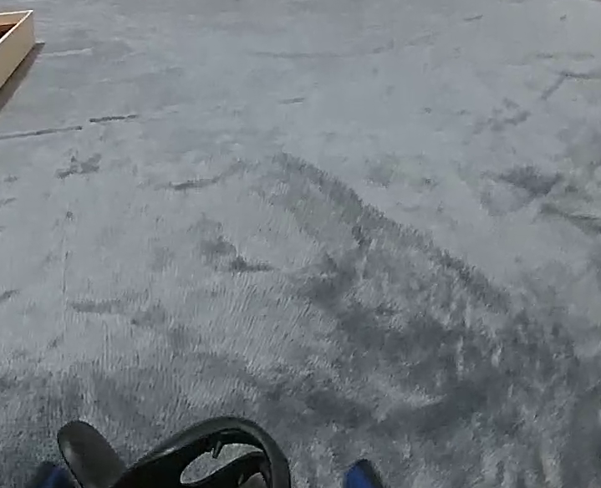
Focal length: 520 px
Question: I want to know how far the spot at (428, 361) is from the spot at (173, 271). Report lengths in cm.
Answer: 8.9

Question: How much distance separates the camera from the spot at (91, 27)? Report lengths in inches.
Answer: 17.8

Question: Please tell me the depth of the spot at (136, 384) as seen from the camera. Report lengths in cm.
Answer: 13.1

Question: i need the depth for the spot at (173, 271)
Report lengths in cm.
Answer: 16.9

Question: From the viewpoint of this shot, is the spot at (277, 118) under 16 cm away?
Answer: no

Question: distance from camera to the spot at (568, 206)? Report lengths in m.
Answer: 0.236

